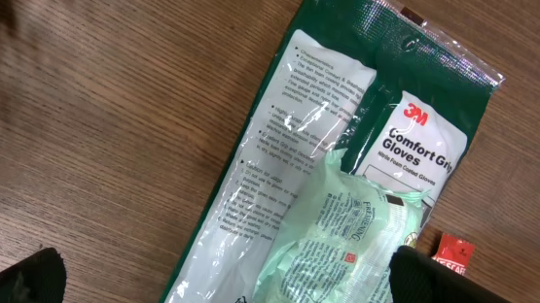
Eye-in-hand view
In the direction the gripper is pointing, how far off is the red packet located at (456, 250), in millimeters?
83 millimeters.

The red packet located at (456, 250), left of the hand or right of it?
Right.

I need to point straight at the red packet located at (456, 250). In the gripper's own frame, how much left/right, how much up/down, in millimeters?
Right: 146 millimeters, down: 72 millimeters.

